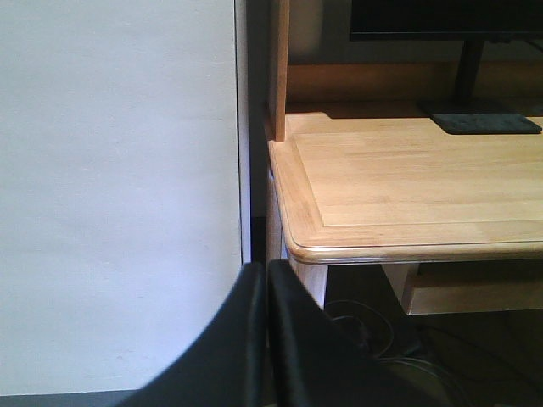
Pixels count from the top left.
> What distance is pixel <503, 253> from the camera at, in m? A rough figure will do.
0.48
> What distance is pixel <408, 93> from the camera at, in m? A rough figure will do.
0.92
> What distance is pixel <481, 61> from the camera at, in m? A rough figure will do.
0.90
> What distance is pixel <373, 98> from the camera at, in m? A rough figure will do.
0.92
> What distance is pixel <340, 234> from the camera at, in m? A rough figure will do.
0.49
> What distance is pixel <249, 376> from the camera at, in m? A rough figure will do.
0.07
